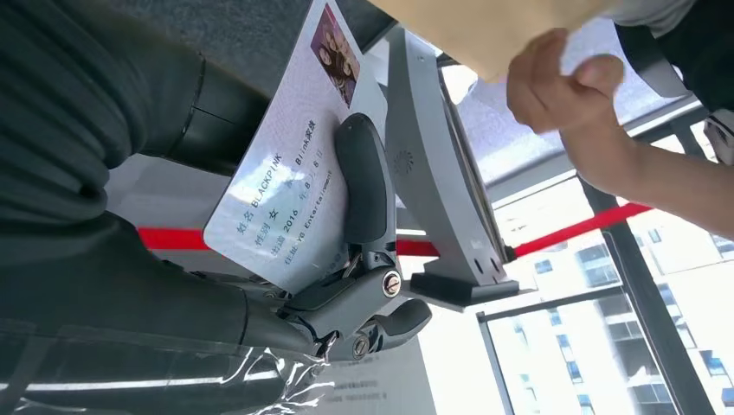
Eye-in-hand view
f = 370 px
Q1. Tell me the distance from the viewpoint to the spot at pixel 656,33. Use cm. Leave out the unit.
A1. 73.8

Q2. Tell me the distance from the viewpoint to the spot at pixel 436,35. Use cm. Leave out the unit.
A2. 43.0

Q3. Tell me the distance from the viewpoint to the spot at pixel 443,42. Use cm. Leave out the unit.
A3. 44.4

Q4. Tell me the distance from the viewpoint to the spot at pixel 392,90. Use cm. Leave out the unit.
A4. 134.9

